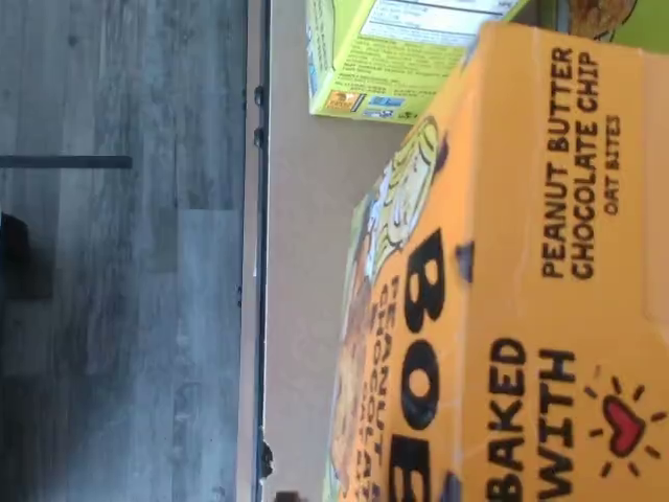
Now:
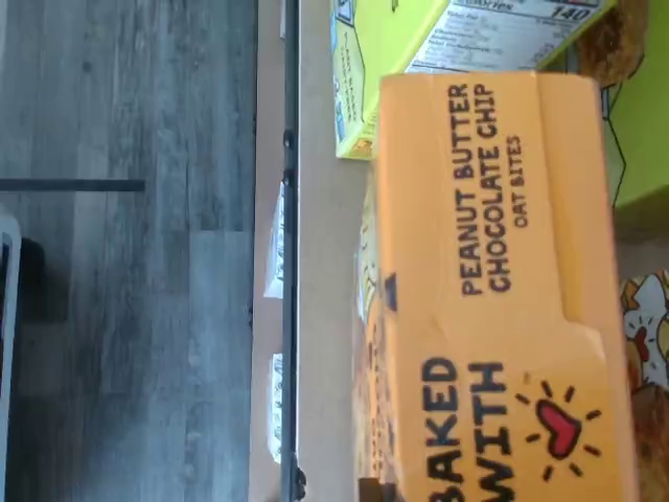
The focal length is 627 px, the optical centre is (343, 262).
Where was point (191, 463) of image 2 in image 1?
[180, 445]
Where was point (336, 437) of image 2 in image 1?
[305, 410]
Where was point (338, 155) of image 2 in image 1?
[311, 111]
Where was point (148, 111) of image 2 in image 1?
[136, 86]
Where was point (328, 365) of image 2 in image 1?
[298, 334]
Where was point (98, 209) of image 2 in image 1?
[84, 187]
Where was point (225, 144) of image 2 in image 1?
[214, 121]
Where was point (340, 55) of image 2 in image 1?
[312, 1]
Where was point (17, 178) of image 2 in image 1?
[1, 154]
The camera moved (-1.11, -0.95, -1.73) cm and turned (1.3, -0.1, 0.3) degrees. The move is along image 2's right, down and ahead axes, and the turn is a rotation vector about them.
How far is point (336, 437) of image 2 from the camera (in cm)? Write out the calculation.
Same point in image 1: (305, 410)
Lens distortion: small
Without the rotation = (305, 410) rotated by (-1.3, 0.1, -0.3) degrees = (307, 425)
Disparity in x = 307 - 336 = -29 px
Pixels from centre = 307 - 343 = -36 px
Depth = (focal length · move right - pixels from centre · move ahead) / disparity = (627 · (-1.11) - (-36) · (-1.73)) / (-29) = (-695.97 - 62.28) / (-29) = -758.25 / (-29) = 26.1 cm
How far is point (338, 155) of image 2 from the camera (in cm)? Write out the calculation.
Same point in image 1: (311, 111)
Lens distortion: small
Without the rotation = (311, 111) rotated by (-1.3, 0.1, -0.3) degrees = (312, 126)
Disparity in y = 126 - 155 = -29 px
Pixels from centre = 126 - 262 = -136 px
Depth = (focal length · move down - pixels from centre · move ahead) / disparity = (627 · (-0.95) - (-136) · (-1.73)) / (-29) = (-595.65 - 235.28) / (-29) = -830.93 / (-29) = 28.7 cm
